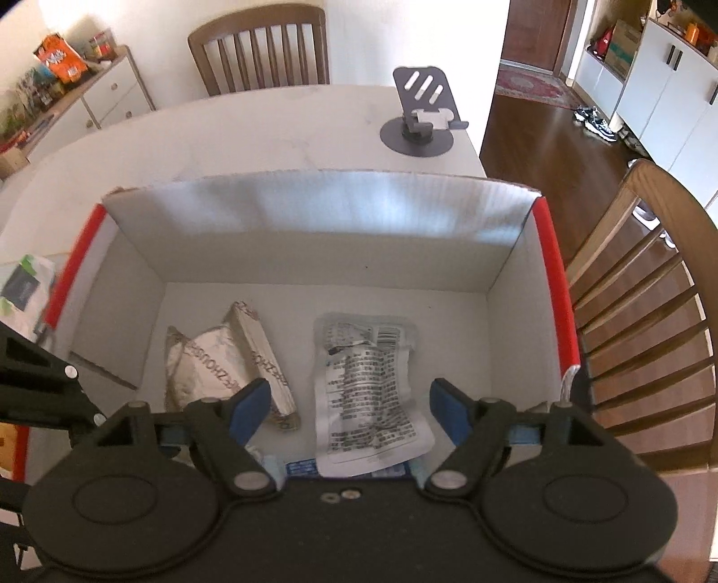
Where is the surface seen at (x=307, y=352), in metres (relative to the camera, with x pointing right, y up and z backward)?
(-0.027, -0.026, -0.206)

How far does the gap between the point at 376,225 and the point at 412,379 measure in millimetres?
92

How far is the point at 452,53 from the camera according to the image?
0.716 metres

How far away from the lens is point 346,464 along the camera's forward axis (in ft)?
0.533

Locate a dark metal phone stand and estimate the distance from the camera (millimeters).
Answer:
(422, 121), 244 millimeters

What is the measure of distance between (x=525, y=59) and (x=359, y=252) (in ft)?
8.552

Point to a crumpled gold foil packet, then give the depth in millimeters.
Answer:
(216, 359), 176 millimeters

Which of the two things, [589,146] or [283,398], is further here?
[589,146]

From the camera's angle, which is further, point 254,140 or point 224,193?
point 254,140

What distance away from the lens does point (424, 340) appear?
0.205m

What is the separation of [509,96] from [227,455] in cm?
211.3

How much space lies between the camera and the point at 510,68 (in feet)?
5.271

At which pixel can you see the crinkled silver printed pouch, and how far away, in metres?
(364, 386), 0.180 metres

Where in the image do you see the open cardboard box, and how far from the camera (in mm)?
(314,215), 175 mm

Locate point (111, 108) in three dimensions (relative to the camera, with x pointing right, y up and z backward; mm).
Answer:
(-726, 618, -663)

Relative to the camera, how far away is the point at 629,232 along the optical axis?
3.250 feet

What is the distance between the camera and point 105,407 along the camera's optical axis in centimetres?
17.5

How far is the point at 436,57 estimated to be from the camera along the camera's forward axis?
2.417 ft

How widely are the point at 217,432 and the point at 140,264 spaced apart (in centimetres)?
20.0

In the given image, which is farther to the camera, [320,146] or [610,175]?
[610,175]

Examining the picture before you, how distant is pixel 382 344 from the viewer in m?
0.197
